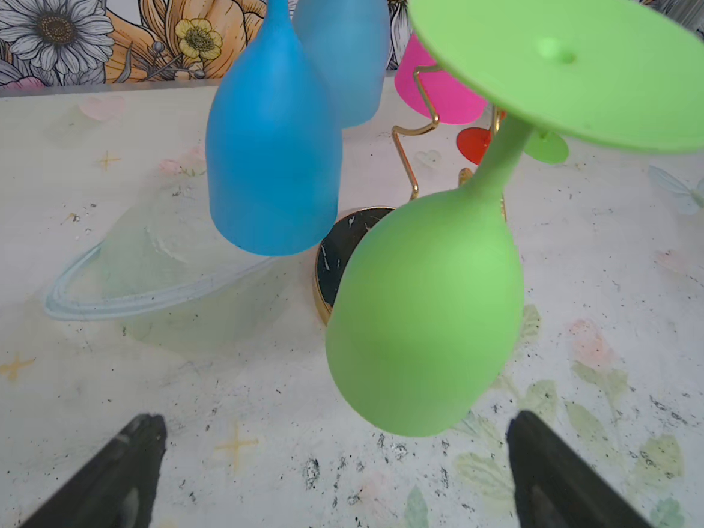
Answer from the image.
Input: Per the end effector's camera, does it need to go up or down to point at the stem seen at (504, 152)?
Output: up
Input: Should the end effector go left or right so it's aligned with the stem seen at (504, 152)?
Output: right
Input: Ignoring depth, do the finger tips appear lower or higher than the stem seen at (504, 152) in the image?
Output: lower
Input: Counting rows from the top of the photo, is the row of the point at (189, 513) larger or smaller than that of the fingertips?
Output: larger
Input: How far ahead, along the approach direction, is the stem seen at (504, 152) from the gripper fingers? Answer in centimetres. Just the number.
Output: 5.1
